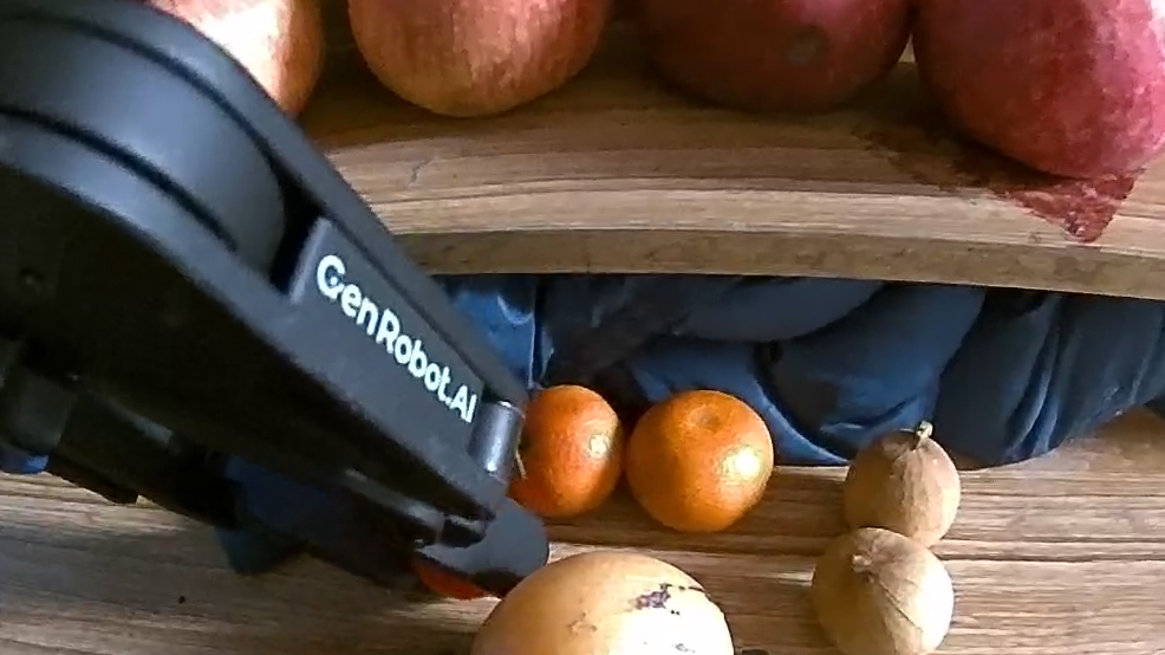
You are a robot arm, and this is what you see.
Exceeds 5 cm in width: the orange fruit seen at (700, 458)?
Nope.
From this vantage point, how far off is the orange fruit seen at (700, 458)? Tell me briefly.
It's about 18.7 cm away.
